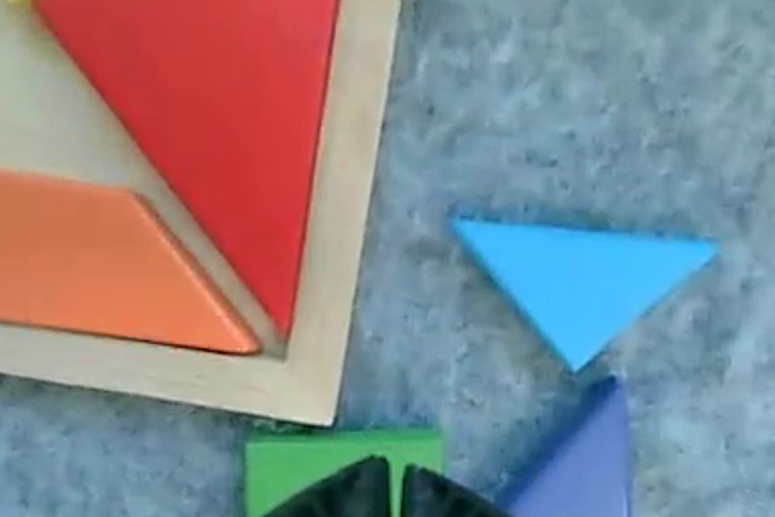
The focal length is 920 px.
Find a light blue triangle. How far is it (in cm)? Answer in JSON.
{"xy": [582, 277], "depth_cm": 16.0}
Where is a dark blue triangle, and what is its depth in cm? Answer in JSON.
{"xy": [582, 483], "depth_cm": 16.5}
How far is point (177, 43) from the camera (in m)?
0.150
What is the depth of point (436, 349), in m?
0.169
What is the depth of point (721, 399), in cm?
17.2
